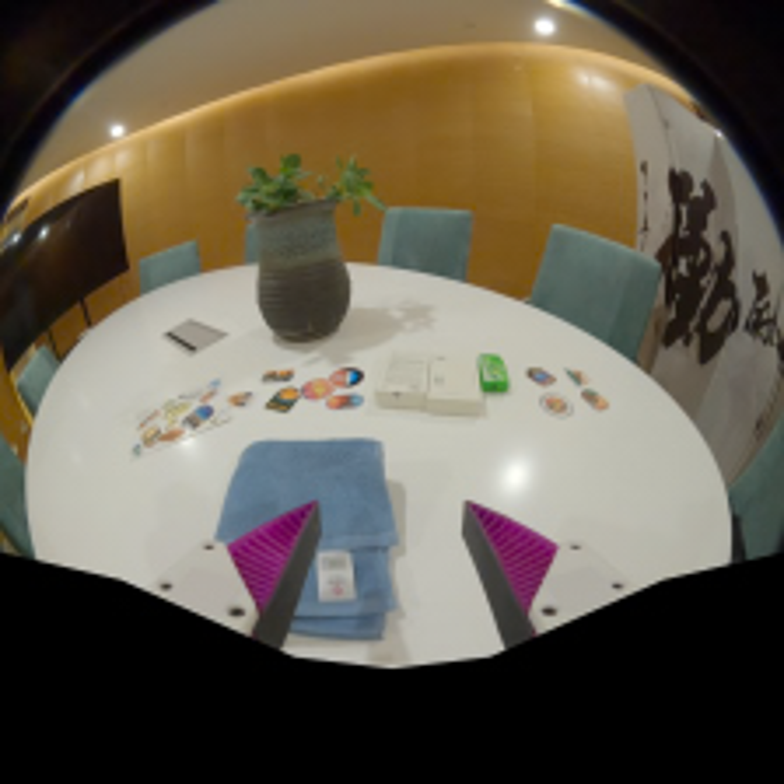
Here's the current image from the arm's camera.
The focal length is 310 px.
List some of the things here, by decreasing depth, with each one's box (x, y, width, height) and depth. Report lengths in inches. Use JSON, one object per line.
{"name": "teal chair", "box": [140, 242, 60, 52], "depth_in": 60.2}
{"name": "teal chair", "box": [378, 206, 94, 74], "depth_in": 51.4}
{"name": "teal chair", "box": [528, 224, 134, 136], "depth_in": 32.5}
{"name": "gray notebook", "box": [164, 318, 64, 36], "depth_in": 28.6}
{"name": "dark ceramic vase", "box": [252, 200, 98, 143], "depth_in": 20.6}
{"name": "colorful sticker", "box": [329, 368, 35, 20], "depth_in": 20.5}
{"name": "colorful sticker", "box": [528, 368, 28, 17], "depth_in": 19.7}
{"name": "colorful sticker", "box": [301, 378, 31, 21], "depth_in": 19.6}
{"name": "white box", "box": [374, 354, 56, 56], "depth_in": 17.6}
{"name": "colorful sticker", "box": [539, 392, 35, 24], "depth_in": 17.5}
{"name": "white box", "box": [427, 357, 56, 59], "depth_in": 17.3}
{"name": "colorful sticker", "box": [581, 388, 28, 22], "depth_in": 17.2}
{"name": "green plant", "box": [238, 154, 147, 60], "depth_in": 16.7}
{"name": "blue folded towel", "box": [217, 438, 182, 202], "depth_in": 11.2}

